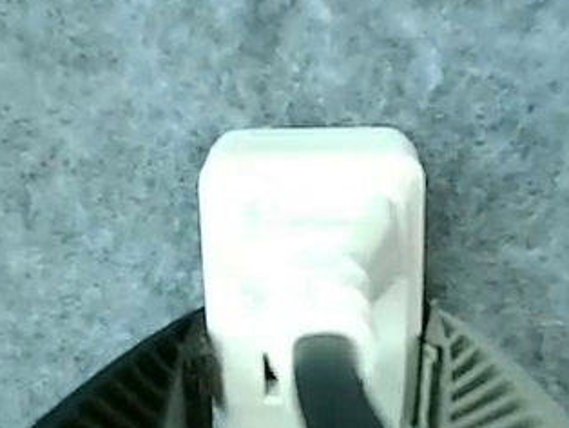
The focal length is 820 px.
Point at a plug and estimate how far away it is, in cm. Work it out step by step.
Position in the image: (312, 240)
Opposite edges: (207, 314), (423, 314)
Span in the image = 423 - 207 = 216 px
Real span ≈ 3.1 cm
Depth = focal length · real span / span in the image = 820 · 3.1 / 216 = 11.8 cm
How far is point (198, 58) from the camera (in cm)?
11.9
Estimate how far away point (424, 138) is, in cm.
12.0
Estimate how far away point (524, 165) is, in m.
0.120
